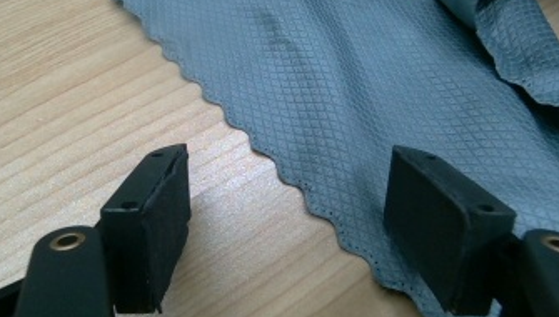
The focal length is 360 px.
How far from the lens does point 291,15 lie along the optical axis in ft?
0.481

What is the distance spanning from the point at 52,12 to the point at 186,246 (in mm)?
120

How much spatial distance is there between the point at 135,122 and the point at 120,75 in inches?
0.91

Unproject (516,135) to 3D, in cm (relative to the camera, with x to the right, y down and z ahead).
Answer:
(6.7, -0.7, 10.8)

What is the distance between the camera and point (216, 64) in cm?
13.6

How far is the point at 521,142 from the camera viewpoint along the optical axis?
107 millimetres

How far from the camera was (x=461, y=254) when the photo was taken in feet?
0.223

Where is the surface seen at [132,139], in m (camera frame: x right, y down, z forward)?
(-0.049, -0.006, 0.118)

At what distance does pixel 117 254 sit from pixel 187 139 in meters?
0.060

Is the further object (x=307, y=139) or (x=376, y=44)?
(x=376, y=44)

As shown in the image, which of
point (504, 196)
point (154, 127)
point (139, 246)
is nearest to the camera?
point (139, 246)

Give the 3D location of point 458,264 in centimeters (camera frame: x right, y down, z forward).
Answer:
(3.3, 1.9, 6.9)

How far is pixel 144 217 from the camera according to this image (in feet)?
0.210

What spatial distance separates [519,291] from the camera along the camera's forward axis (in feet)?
0.206

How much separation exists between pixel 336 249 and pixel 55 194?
0.282 ft

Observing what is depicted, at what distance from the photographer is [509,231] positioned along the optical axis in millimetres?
67

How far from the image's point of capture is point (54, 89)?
0.126 m

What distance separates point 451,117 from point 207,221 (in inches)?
3.17

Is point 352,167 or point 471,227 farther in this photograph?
point 352,167

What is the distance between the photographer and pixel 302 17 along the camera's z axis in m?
0.146

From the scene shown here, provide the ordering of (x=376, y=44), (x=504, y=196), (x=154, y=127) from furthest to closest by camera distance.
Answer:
(x=376, y=44) → (x=154, y=127) → (x=504, y=196)

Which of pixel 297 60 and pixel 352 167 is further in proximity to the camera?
pixel 297 60

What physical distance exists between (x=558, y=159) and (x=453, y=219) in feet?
0.197
